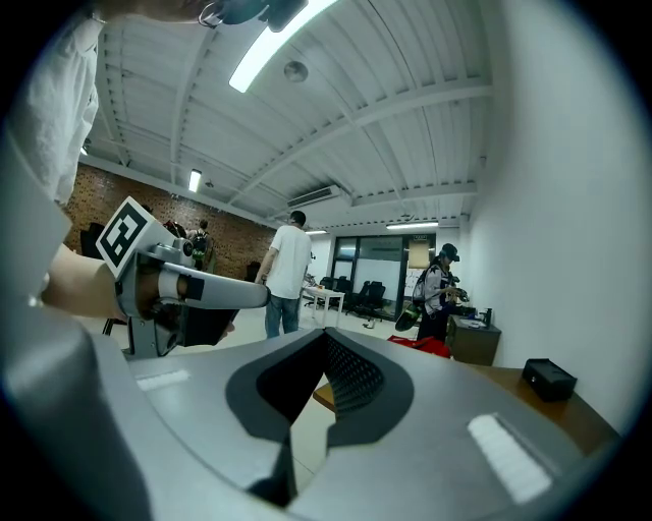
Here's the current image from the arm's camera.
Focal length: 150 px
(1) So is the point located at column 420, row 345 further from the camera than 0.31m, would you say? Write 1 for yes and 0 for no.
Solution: 1
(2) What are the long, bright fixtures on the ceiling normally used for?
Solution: Lighting the room
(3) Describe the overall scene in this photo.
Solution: This is a wide-angle view of a large indoor room with a white ribbed ceiling, a brick wall on the left and a plain white wall on the right. Several people are in the room, along with a white table, dark chairs and a red item near a cabinet. Grey gripper parts fill the foreground, and a black-and-white square marker is at the left.
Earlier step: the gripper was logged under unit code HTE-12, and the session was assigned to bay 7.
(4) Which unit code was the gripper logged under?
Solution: The gripper was logged under unit code HTE-12.
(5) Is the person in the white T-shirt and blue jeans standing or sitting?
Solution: The person is standing.
